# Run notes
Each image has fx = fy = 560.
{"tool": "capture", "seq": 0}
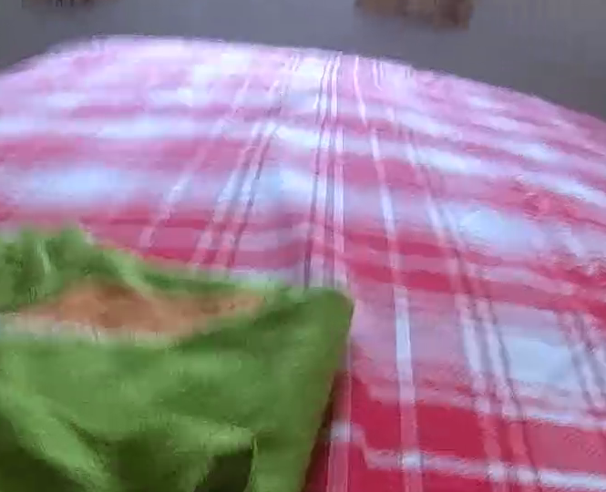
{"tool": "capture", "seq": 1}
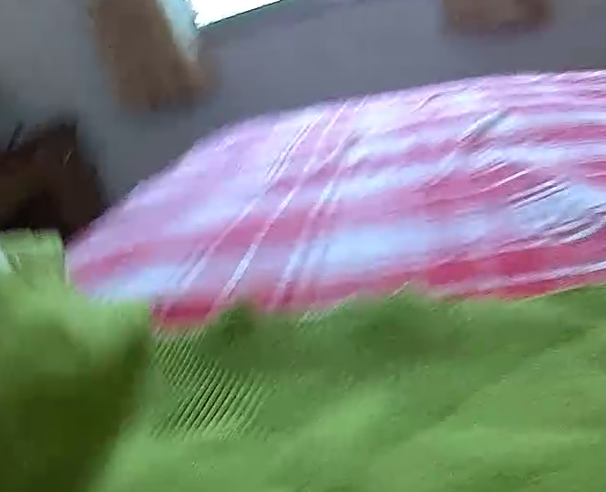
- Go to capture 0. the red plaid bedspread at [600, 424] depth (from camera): 23.6 centimetres
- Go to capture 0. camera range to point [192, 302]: 26.6 centimetres
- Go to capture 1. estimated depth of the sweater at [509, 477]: 15.2 centimetres
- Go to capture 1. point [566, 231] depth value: 31.6 centimetres
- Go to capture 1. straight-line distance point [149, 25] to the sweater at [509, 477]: 209.5 centimetres
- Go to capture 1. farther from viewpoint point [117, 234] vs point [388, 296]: point [117, 234]
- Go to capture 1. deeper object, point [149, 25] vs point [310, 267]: point [149, 25]
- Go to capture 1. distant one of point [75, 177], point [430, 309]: point [75, 177]
